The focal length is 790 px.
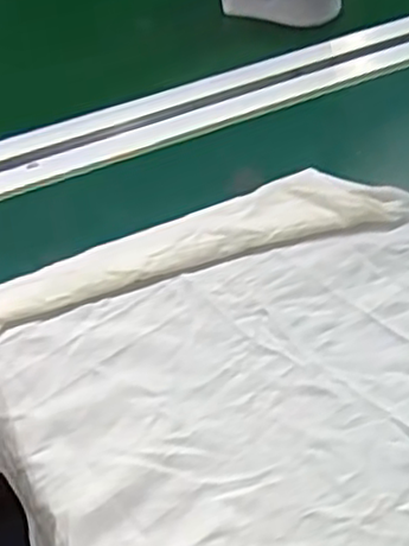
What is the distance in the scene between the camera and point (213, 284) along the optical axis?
1.378ft

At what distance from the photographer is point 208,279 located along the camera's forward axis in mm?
421

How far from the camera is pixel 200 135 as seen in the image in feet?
1.605

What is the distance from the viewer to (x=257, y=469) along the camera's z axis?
1.201ft

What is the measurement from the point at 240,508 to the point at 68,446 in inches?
3.20

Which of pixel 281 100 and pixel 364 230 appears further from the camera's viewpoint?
pixel 281 100

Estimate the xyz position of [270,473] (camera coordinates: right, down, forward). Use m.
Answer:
(0.030, 0.090, 0.366)

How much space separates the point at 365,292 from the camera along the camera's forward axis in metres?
0.425

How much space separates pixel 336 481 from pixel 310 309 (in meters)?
0.090

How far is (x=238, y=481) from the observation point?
0.363m

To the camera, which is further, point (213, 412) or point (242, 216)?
point (242, 216)

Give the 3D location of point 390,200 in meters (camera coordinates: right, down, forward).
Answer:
(0.108, -0.042, 0.452)

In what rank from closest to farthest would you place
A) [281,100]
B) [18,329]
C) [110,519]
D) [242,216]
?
[110,519] < [18,329] < [242,216] < [281,100]

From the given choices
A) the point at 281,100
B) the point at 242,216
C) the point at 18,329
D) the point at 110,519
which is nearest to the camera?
the point at 110,519

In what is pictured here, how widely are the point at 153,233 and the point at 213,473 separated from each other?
0.423 ft

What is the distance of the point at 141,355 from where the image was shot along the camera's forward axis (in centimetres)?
39.3

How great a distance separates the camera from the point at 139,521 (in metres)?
0.350

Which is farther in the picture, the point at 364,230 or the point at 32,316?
the point at 364,230

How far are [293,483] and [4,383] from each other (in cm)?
14.1

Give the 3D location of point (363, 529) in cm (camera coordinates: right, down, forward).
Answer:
(6.9, 11.1, 35.6)

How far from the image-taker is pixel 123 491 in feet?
1.157

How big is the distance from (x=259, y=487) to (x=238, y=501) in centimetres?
1.1

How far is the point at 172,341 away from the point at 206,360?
0.78 inches
